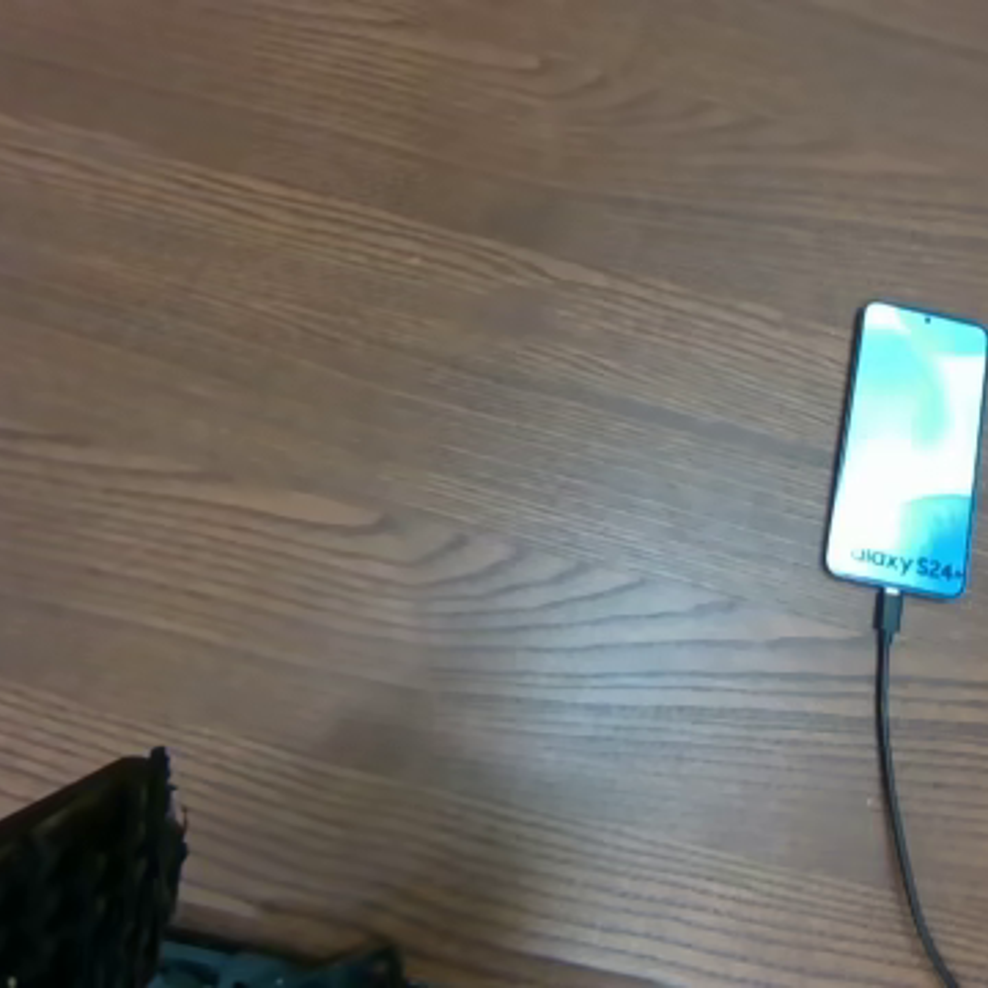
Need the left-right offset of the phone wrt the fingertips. right by 17.0 centimetres
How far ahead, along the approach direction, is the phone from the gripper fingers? around 39.4 centimetres
